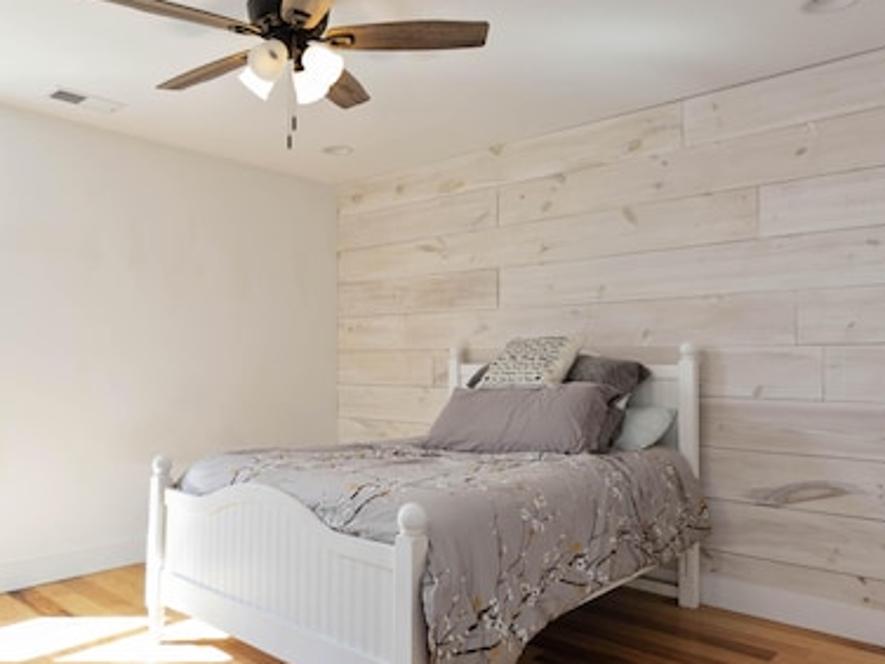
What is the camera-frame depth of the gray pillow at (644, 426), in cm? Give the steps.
Opposite edges: (613, 445), (674, 411)
Physical span parallel to the image plane: about 29.7 cm
Span in pixels = sqrt((674 - 613)^2 + (445 - 411)^2) = 70 px
Focal length: about 730 px
Depth = focal length * physical span / span in pixels = 730 * 29.7 / 70 = 309.7 cm
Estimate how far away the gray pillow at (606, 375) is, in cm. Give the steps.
Opposite edges: (573, 362), (644, 381)
Physical span parallel to the image plane: about 32.4 cm
Span in pixels = sqrt((644 - 573)^2 + (381 - 362)^2) = 73 px
Depth = focal length * physical span / span in pixels = 730 * 32.4 / 73 = 324.0 cm
